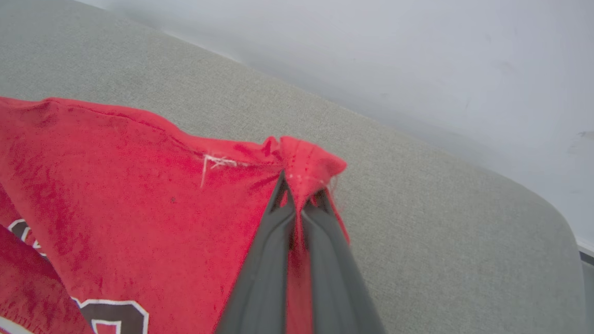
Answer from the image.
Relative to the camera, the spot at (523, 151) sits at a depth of 0.50 m.
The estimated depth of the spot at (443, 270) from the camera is 0.29 m.
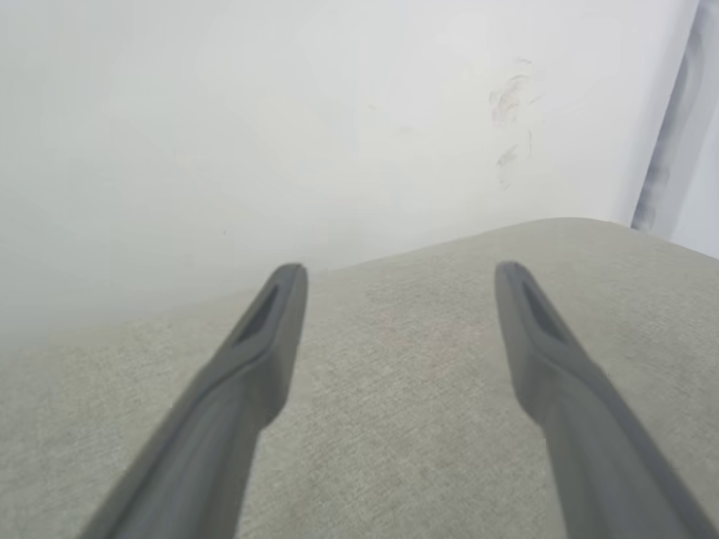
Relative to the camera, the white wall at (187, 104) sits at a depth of 0.46 m.
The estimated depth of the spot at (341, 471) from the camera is 0.20 m.
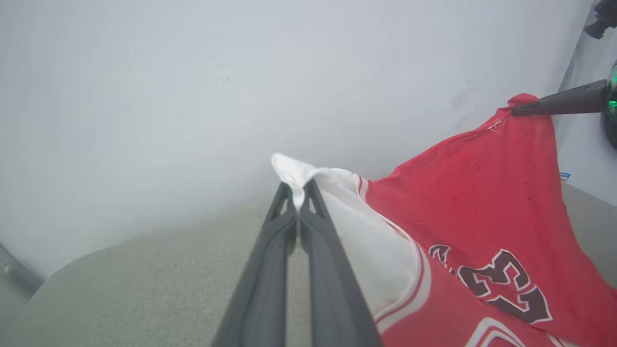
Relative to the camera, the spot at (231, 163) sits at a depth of 0.64 m.
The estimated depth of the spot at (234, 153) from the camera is 0.63 m.
